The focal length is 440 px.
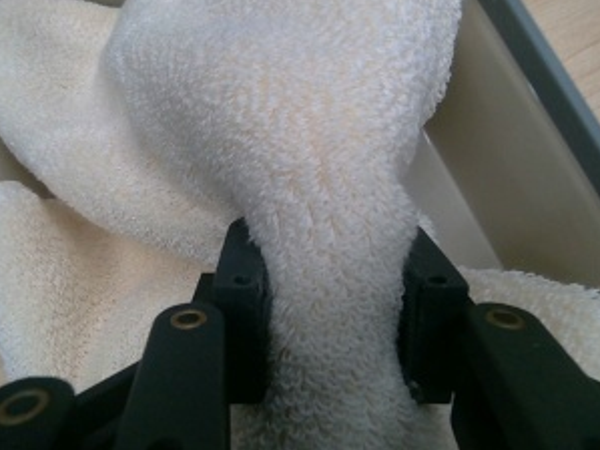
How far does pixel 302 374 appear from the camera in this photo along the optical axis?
72mm

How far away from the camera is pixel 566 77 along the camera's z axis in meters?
0.14

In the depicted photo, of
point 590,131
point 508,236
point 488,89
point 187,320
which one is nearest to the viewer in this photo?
point 187,320

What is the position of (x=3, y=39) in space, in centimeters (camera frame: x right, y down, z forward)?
(-12.2, -7.6, 17.1)

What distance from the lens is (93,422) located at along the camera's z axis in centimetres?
6.1

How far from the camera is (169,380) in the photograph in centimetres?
5.7

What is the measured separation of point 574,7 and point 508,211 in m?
0.14

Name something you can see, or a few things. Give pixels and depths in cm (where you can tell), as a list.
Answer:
- cream towel (293, 135)
- grey bin (576, 153): 14.8 cm

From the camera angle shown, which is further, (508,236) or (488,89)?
(508,236)

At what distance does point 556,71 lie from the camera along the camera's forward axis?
0.14 meters

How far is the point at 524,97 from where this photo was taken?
15.7cm

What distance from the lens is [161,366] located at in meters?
0.06

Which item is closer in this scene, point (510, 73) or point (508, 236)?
point (510, 73)

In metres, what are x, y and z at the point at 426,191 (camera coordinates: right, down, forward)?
(0.063, -0.017, 0.224)

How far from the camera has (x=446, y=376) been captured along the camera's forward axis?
0.256 feet

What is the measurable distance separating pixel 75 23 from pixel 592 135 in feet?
0.68

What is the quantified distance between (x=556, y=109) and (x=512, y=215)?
0.189 ft

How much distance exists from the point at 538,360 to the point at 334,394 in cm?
3.1
